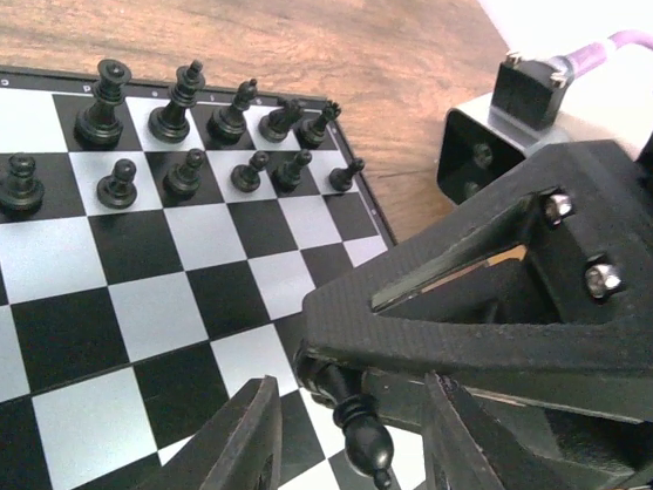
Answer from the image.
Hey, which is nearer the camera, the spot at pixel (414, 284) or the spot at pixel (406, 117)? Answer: The spot at pixel (414, 284)
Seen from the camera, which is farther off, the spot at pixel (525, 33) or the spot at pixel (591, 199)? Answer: The spot at pixel (525, 33)
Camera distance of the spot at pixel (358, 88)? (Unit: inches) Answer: Approx. 15.0 inches
